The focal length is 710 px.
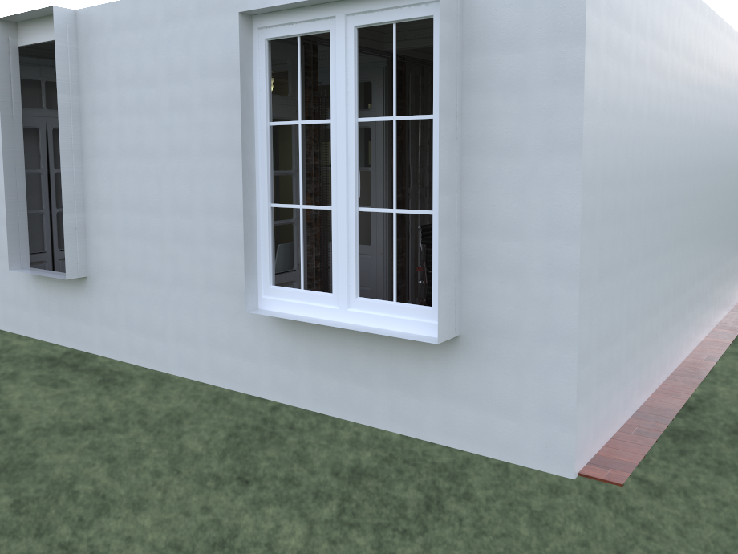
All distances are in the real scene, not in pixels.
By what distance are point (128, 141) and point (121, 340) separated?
171 cm

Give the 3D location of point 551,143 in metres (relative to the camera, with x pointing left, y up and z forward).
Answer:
(-0.97, 0.71, 3.72)

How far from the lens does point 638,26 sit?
428 centimetres

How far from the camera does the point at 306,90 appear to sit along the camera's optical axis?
625cm

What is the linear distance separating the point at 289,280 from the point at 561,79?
3.35 metres

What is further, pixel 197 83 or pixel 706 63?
pixel 706 63

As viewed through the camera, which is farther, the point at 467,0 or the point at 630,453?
the point at 630,453

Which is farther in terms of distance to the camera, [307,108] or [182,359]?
[307,108]

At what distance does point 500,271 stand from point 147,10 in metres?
3.51

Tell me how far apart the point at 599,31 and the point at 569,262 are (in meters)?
1.24

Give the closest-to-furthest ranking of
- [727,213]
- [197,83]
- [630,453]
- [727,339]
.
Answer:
1. [630,453]
2. [197,83]
3. [727,339]
4. [727,213]

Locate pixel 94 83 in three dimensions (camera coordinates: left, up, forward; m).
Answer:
(2.33, 1.64, 5.92)

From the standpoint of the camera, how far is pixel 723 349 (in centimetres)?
642

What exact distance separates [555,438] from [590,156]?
154cm

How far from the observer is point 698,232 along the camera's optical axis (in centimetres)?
625

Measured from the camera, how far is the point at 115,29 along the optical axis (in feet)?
18.6

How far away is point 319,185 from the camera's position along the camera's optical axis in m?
6.50

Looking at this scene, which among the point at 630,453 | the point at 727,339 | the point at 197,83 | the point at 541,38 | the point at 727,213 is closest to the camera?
the point at 541,38

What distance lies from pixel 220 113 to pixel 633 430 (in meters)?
3.53

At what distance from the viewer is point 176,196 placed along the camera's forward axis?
217 inches

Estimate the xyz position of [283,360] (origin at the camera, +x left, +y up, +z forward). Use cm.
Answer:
(60, -59, 507)

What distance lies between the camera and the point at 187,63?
5.24m

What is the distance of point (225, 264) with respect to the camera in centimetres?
528
